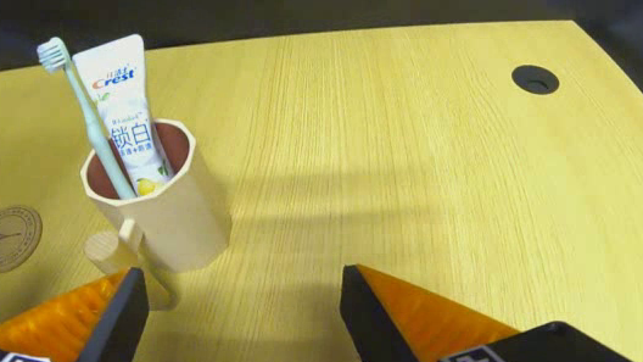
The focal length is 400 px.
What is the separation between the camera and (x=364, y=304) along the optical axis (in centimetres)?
13.5

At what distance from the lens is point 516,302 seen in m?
0.23

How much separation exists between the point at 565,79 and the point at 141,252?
442 mm

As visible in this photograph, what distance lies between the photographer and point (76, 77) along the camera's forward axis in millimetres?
193

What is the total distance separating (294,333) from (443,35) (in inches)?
15.95

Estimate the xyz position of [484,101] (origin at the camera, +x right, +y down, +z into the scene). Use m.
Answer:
(0.164, -0.079, 0.359)

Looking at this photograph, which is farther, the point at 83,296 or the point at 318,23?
the point at 318,23

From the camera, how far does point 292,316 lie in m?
0.25

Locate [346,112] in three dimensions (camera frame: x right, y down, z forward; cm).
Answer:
(2.5, -7.3, 37.2)

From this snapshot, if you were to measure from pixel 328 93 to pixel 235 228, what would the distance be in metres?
0.19

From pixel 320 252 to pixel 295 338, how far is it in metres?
0.07

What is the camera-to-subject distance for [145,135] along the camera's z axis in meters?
0.21

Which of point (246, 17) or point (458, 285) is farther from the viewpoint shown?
point (246, 17)

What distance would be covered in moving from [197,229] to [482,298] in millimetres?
193

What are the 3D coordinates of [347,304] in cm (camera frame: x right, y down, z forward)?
(1.3, 5.8, 15.4)

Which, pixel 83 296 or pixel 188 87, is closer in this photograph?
pixel 83 296

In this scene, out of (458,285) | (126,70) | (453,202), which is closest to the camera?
(126,70)

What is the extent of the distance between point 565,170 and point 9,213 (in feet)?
1.74

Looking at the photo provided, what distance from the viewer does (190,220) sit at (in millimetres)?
224

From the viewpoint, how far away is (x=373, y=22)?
450mm

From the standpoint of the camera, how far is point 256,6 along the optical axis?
16.61 inches

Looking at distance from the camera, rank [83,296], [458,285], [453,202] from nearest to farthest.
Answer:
1. [83,296]
2. [458,285]
3. [453,202]

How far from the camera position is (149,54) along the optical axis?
496mm
